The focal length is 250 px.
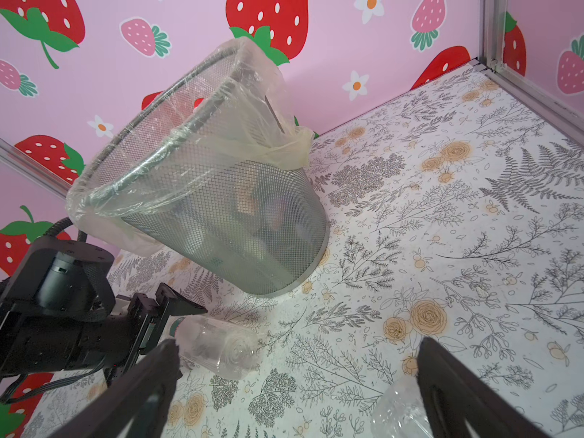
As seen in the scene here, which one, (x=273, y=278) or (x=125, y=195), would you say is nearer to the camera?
(x=125, y=195)

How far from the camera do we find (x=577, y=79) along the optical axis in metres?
0.362

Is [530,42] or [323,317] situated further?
[530,42]

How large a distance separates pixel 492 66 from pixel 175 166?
2.185 ft

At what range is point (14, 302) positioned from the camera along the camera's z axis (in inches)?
9.02

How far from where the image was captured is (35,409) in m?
0.588

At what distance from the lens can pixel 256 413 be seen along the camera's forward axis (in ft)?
1.091

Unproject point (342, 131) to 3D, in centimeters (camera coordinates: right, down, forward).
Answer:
(12.6, -20.3, 60.8)

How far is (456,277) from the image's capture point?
0.302 metres

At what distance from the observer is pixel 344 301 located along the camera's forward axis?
0.357m

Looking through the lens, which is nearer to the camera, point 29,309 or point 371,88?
point 29,309

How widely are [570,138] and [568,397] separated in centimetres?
31.2

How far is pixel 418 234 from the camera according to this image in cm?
35.9

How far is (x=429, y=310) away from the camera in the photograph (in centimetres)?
29.7

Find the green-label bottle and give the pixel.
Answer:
[218,348]

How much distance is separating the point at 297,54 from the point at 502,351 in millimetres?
597

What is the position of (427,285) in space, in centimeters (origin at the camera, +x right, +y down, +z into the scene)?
(17.6, 8.0, 31.4)

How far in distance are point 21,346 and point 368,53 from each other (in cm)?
69.6
